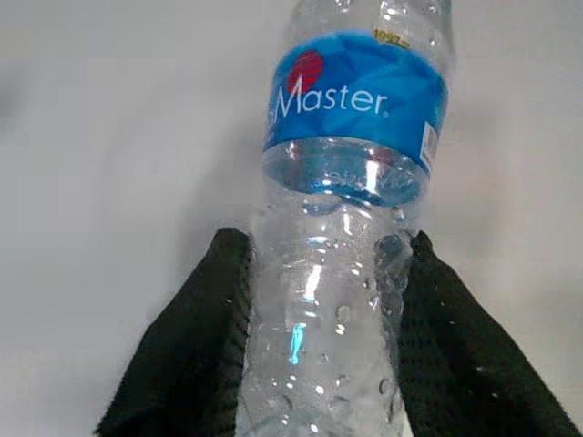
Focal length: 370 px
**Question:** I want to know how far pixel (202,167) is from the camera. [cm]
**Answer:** 18.5cm

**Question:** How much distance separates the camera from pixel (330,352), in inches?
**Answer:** 3.1in

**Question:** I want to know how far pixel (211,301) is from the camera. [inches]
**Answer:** 2.7in

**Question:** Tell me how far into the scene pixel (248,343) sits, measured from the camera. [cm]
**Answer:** 8.7cm

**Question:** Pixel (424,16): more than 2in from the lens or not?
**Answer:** yes

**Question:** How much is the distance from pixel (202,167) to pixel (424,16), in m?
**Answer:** 0.120m

